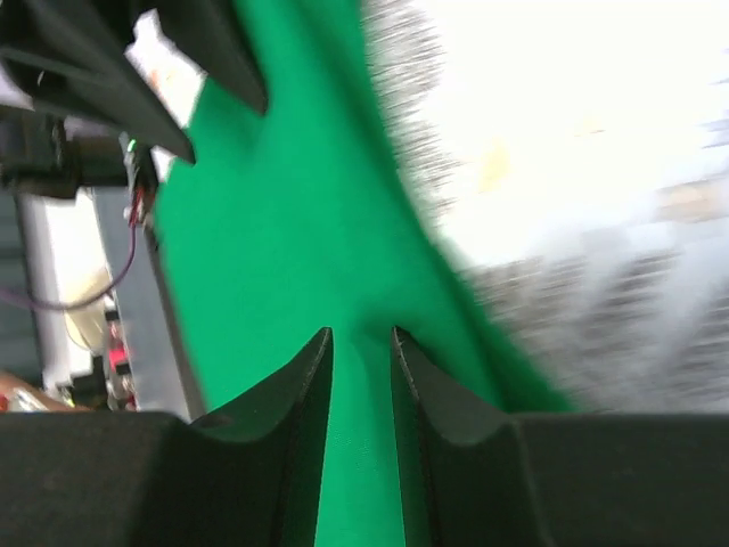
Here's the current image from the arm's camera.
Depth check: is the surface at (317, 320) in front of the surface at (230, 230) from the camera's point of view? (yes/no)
Yes
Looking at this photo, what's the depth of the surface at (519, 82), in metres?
Approx. 0.114 meters
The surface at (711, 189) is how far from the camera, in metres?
Approx. 0.085 meters
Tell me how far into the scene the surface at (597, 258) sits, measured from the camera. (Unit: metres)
Approx. 0.104 meters
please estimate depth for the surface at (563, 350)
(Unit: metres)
Approx. 0.114 meters
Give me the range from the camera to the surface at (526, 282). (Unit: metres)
Approx. 0.120 meters
